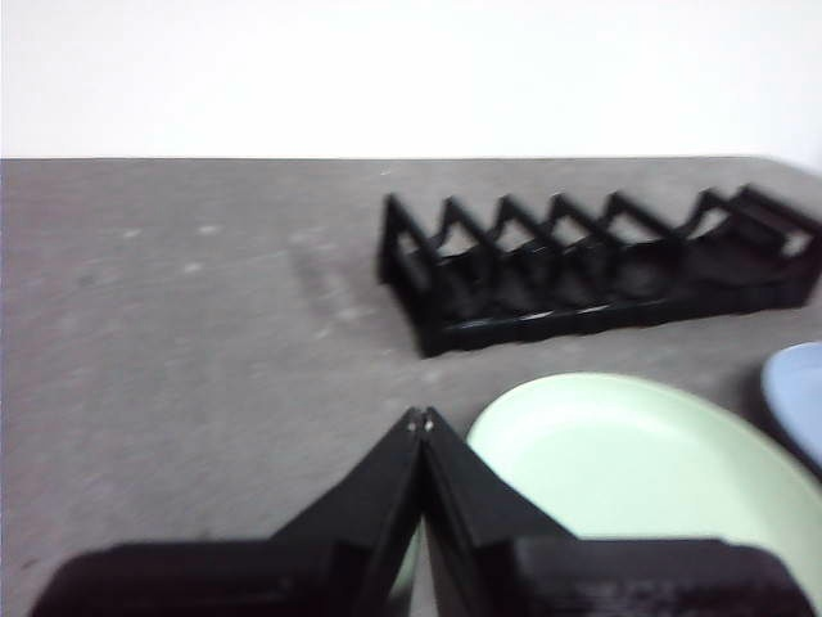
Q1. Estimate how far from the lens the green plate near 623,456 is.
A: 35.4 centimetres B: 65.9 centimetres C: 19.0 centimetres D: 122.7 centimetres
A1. A

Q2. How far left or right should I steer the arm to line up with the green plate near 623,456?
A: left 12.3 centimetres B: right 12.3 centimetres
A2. B

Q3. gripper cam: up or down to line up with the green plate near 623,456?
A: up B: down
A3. B

